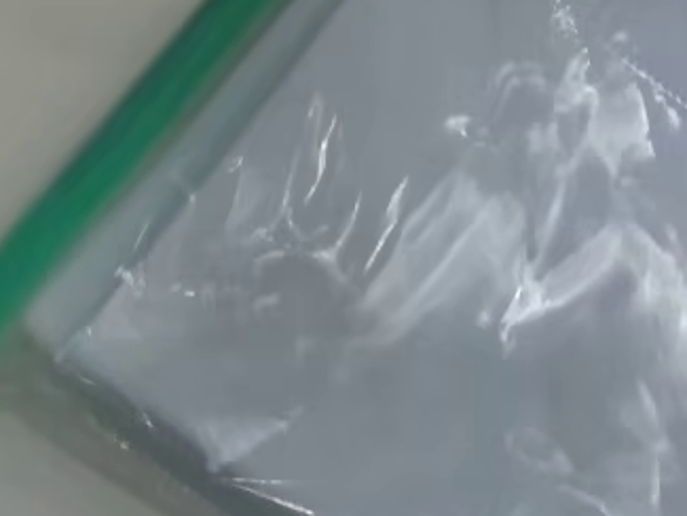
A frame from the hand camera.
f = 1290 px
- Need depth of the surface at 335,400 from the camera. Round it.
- The depth is 23cm.
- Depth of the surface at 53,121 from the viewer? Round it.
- It's about 24cm away.
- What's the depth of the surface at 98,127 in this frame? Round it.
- The surface at 98,127 sits about 24cm away.
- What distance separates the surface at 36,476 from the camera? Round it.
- Its depth is about 22cm.
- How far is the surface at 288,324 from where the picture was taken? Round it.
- 23cm or so.
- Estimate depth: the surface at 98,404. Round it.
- 22cm, roughly.
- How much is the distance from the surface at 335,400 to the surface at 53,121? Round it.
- approx 7cm
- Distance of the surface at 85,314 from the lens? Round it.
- It's 23cm away.
